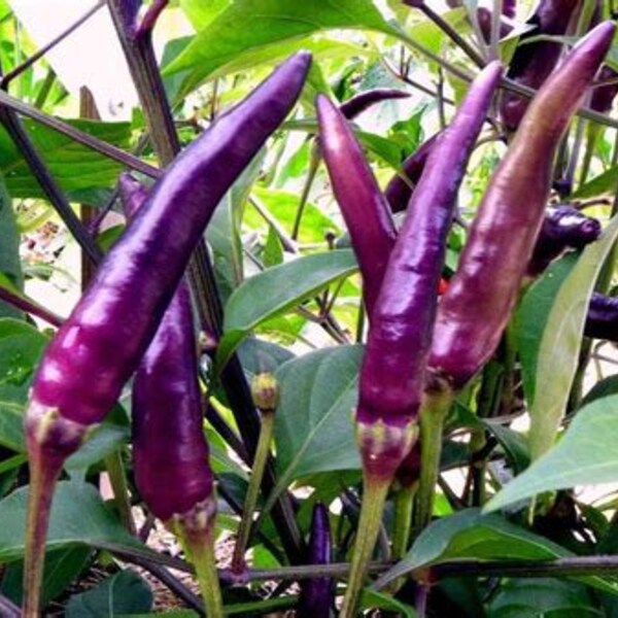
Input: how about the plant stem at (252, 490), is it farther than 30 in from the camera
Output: No
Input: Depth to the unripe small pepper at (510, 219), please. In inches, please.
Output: Roughly 13.0 in
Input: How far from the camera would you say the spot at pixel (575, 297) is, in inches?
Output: Roughly 13.9 in
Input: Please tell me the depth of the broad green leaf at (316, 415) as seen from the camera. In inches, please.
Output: Roughly 15.8 in
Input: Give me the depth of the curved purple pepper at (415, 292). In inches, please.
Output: Roughly 12.6 in
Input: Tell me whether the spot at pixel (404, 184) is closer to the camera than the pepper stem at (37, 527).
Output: No
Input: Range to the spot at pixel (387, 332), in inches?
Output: Roughly 12.6 in
